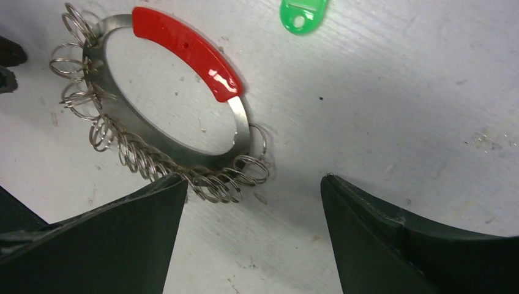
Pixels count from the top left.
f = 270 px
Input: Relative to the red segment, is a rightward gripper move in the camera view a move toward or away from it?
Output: away from
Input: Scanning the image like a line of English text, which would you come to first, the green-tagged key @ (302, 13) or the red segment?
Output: the red segment
